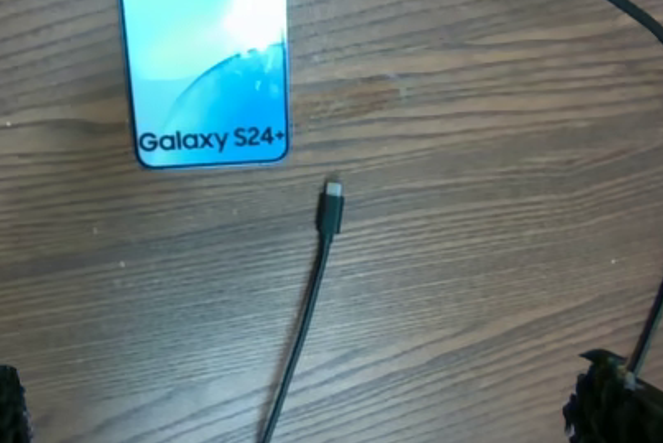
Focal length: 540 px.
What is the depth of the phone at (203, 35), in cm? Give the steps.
Actual size: about 7.5 cm
Endpoints: (124, 40), (286, 31)
Size in pixels = sqrt((286 - 124)^2 + (40 - 31)^2) = 162 px
Distance = focal length * actual size / size in pixels = 540 * 7.5 / 162 = 25.0 cm
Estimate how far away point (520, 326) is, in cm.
32.7
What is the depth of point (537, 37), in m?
0.276
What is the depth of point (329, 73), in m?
0.267
